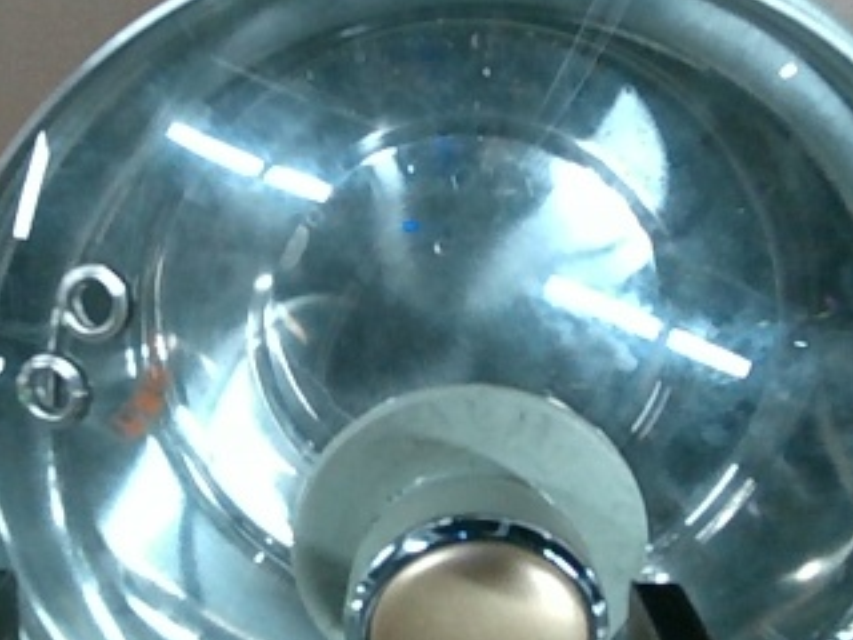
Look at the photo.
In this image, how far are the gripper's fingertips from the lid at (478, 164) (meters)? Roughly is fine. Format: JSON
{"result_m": 0.15}
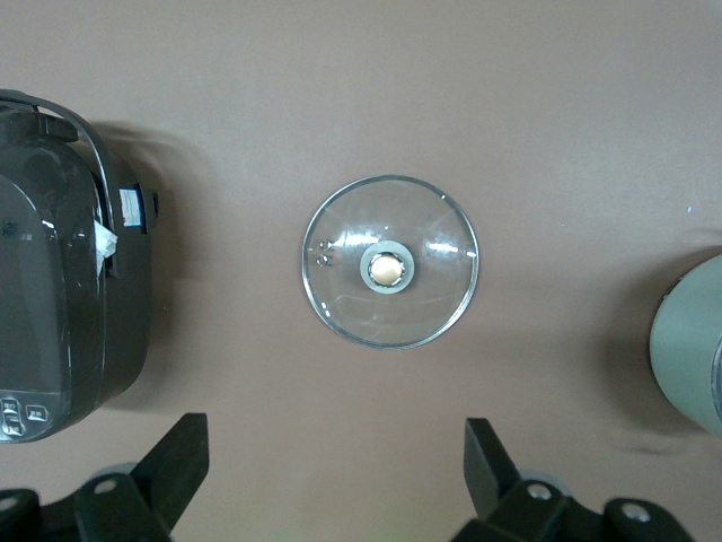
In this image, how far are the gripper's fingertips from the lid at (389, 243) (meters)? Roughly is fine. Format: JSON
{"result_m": 0.41}
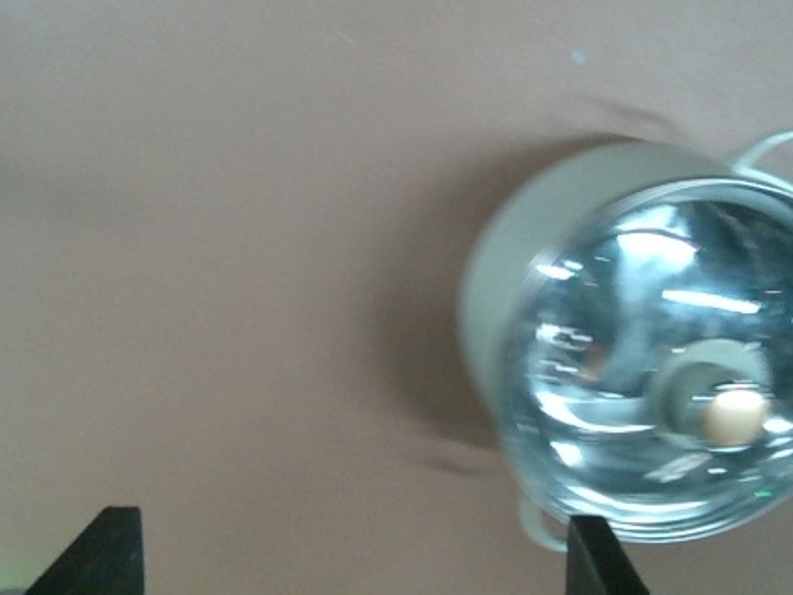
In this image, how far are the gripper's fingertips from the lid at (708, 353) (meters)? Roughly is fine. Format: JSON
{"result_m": 0.30}
